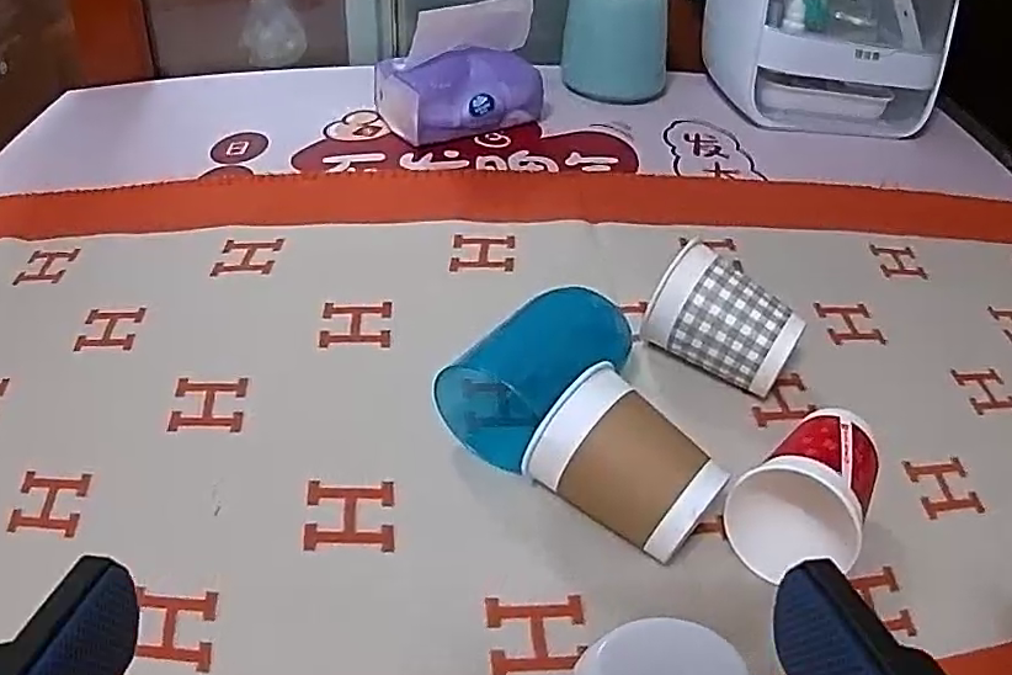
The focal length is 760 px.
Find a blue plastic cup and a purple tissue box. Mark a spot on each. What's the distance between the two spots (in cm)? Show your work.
Blue plastic cup: at (515, 375), depth: about 37.4 cm
Purple tissue box: at (461, 91), depth: about 66.2 cm
Gap in the image plane: about 24.8 cm
Depth gap = 66.2 - 37.4 = 28.8 cm
Straight-line distance = sqrt(gap in the image plane^2 + depth gap^2) = sqrt(24.8^2 + 28.8^2) = 38.0 cm
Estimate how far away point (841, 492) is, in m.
0.302
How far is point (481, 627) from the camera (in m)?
0.335
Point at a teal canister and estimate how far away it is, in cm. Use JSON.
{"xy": [618, 8], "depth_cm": 68.3}
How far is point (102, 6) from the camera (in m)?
0.772
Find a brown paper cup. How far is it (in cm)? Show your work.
Pixel: (605, 447)
Edges: (553, 408), (696, 522)
Span in pixels = sqrt((696 - 553)^2 + (522 - 408)^2) = 183 px
Physical span: about 8.4 cm
Depth = focal length * physical span / span in pixels = 760 * 8.4 / 183 = 34.9 cm
